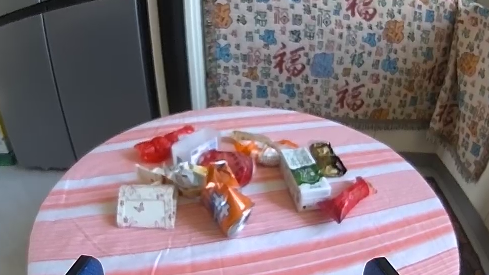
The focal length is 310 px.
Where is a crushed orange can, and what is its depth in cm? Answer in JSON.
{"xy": [226, 205], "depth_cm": 36.5}
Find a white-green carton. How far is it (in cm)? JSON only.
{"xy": [305, 178], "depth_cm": 43.3}
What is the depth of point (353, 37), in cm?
92.2
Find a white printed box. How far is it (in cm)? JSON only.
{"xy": [147, 208], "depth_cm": 40.4}
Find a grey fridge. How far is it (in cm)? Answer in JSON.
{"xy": [64, 4], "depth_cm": 86.2}
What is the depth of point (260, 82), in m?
1.050
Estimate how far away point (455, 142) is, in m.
0.971
